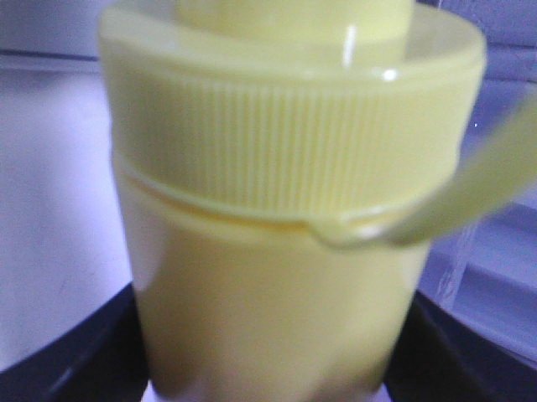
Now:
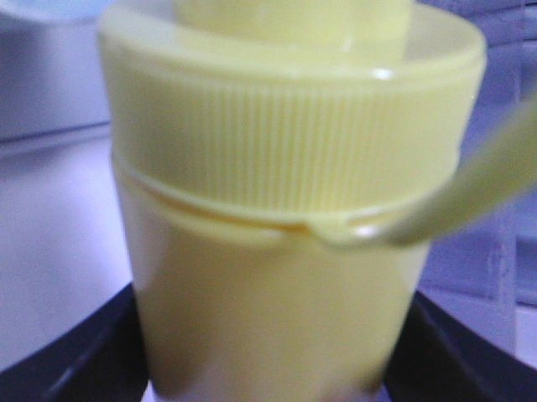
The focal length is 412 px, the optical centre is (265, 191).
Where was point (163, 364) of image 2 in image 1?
on the gripper
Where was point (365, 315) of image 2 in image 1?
moved
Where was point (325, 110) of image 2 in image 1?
moved
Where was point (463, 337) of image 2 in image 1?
on the gripper
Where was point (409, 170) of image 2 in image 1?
moved
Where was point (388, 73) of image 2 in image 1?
moved
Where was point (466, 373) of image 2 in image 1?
on the gripper
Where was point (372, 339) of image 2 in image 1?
moved
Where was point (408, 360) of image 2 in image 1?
on the gripper
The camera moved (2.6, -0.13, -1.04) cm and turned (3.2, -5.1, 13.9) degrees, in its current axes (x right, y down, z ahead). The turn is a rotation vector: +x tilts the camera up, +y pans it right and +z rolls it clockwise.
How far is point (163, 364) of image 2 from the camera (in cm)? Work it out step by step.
Match in image 1: it moves with the camera, so can't triangulate
Depth by eye: about 7.1 cm
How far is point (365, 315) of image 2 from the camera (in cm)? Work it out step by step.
Match in image 1: it moved, so can't triangulate
Depth by eye: about 7.2 cm
